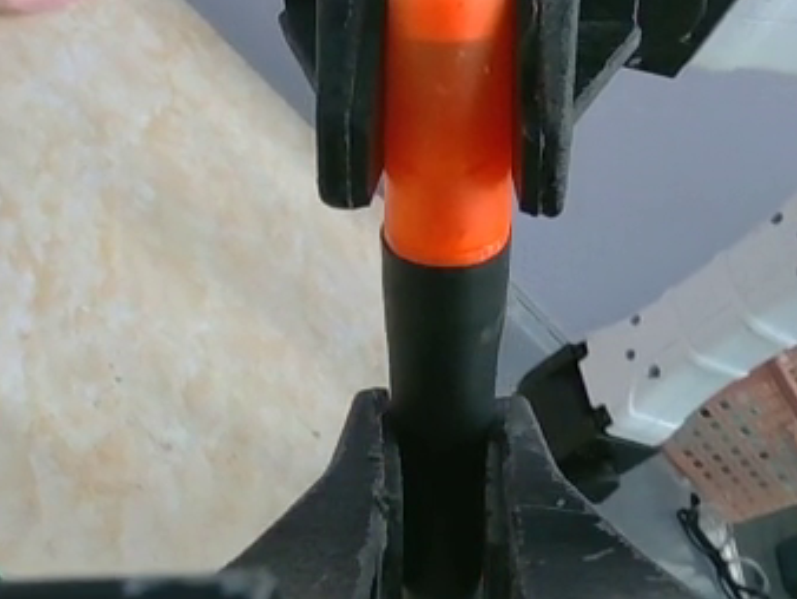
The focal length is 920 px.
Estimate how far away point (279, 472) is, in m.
0.508
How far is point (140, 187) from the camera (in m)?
0.528
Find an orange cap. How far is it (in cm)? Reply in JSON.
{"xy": [449, 38], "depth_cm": 9.8}
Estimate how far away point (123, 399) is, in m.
0.443
